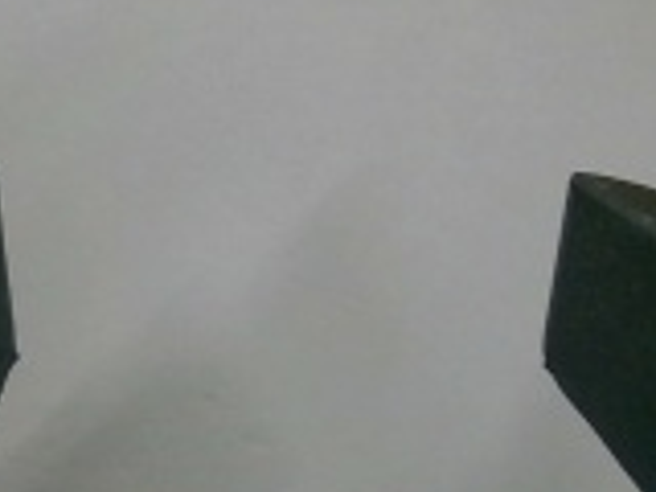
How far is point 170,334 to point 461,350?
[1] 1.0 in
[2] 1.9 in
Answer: 2
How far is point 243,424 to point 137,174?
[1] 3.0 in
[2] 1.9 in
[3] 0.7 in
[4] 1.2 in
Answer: 2
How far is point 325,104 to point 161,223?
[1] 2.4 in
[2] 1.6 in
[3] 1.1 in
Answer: 2
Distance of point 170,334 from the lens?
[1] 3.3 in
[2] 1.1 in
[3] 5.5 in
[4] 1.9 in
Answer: 3
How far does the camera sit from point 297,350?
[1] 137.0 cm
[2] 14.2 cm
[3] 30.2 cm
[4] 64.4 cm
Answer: 2
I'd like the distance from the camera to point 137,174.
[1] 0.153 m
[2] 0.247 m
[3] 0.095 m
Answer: 1
